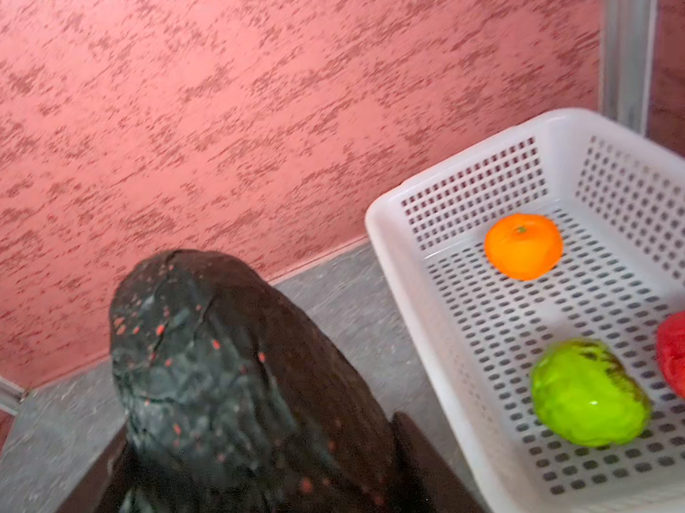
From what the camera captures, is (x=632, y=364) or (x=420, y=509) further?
(x=632, y=364)

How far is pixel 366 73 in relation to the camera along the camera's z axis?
46.6 cm

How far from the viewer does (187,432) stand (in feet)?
0.223

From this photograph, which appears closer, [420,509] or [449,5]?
[420,509]

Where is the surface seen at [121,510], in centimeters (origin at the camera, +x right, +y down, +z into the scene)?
(-3.8, 4.1, 6.1)

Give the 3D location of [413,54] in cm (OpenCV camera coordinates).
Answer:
(8.3, -23.0, 46.8)

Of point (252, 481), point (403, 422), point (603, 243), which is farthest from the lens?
point (603, 243)

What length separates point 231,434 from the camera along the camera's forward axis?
6.7 cm

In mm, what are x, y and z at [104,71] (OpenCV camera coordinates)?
(-275, -202, 376)

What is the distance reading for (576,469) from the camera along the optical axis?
38.3 cm

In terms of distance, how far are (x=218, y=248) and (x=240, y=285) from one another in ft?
1.791

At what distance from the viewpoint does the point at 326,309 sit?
0.572 meters

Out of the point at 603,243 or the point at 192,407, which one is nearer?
the point at 192,407

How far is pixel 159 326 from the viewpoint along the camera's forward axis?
7.4 cm

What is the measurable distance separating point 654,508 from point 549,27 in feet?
1.495

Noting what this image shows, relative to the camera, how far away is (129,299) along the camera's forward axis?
81mm

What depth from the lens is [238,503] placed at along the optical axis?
0.066 m

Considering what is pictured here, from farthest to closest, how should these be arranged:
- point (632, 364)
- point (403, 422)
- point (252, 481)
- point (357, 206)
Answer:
point (357, 206)
point (632, 364)
point (403, 422)
point (252, 481)

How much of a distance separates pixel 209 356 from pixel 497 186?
506mm

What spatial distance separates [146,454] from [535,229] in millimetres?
461

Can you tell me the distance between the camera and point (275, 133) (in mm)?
486

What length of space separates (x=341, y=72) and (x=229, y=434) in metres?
0.459

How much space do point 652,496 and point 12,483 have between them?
85.7 centimetres
